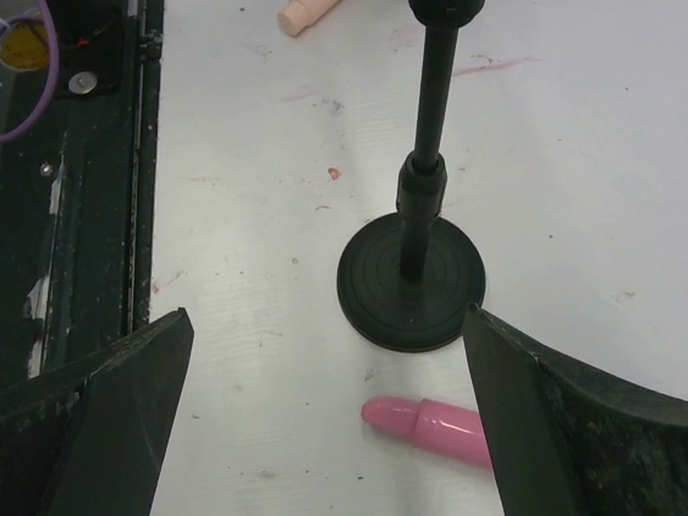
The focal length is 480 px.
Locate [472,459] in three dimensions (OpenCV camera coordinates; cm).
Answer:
(7.7, 12.1, 28.8)

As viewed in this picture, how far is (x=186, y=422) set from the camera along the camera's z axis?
0.335 meters

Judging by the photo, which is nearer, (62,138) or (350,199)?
(350,199)

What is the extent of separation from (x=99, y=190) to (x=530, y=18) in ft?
1.450

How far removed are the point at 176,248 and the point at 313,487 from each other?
0.699 feet

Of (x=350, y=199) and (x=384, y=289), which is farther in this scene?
(x=350, y=199)

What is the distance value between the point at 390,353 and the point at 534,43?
332 millimetres

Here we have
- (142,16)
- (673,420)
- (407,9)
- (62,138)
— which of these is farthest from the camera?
(142,16)

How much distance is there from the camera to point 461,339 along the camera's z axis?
0.343 meters

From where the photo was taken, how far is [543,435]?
0.296 feet

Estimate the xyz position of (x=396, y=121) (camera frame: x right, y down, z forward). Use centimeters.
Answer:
(4.7, -12.2, 43.0)

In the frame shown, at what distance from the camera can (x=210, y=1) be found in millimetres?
521

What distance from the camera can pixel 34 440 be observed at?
76 millimetres

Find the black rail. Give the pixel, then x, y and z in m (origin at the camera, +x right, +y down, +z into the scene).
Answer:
[97,146], at (-0.232, -0.105, 0.448)

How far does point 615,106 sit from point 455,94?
14.0 cm

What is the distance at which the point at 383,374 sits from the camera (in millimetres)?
337

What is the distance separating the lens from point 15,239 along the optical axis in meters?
0.408

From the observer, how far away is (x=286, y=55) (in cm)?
47.6

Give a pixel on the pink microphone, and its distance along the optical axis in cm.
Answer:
(429, 424), 29.3 cm
